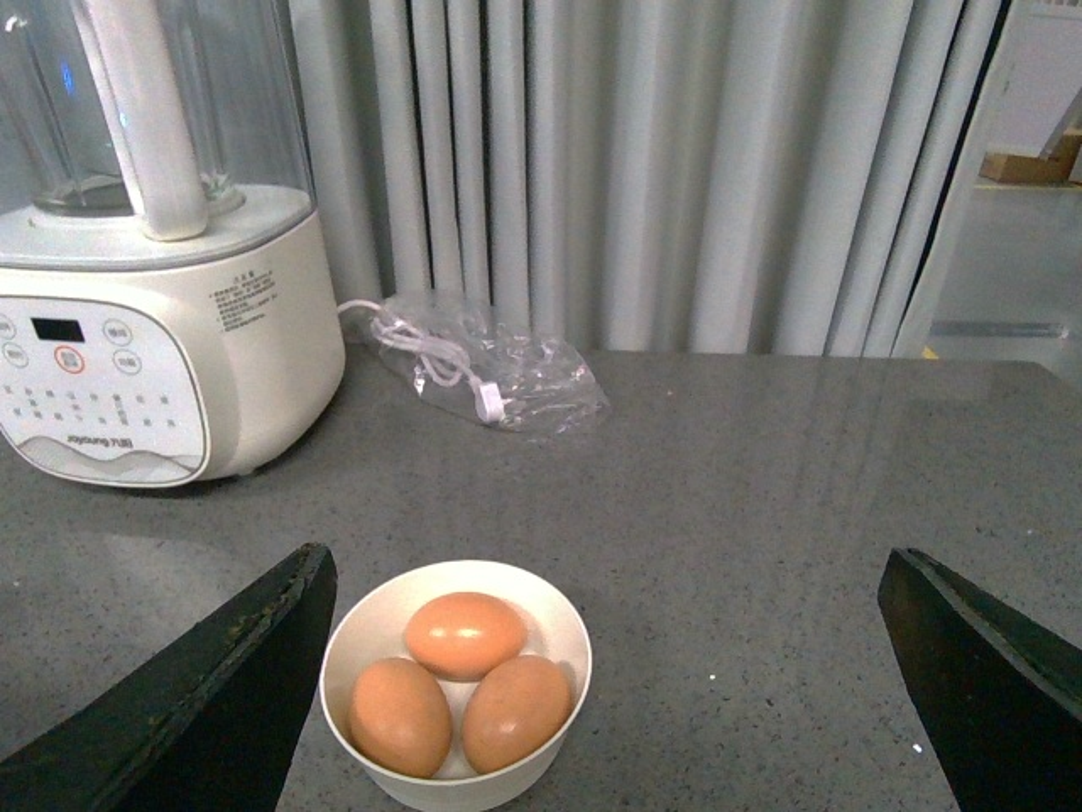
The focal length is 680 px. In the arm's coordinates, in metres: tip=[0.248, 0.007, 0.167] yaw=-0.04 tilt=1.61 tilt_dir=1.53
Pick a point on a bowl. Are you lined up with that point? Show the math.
Bowl: at (366, 621)
Where the gripper would land if lowered straight down: below the image
Error right in the image ≈ -0.097 m
Error up in the image ≈ 0.158 m
Image right, in the arm's axes = (cos(yaw), sin(yaw)) = (cos(-0.04), sin(-0.04)) = (0.999, -0.040)
Image up, in the arm's axes = (-sin(yaw), cos(yaw)) = (0.040, 0.999)
Move = error right * image right + error up * image up = -0.097 * (0.999, -0.040) + 0.158 * (0.040, 0.999) = (-0.091, 0.162) m
Target = tip + move = (0.248, 0.007) + (-0.091, 0.162) = (0.157, 0.169) m
Distance to move = sqrt((-0.091)^2 + 0.162^2) = 0.186 m
Lined up (within 0.02 m)? 0.186 >= 0.02, so no
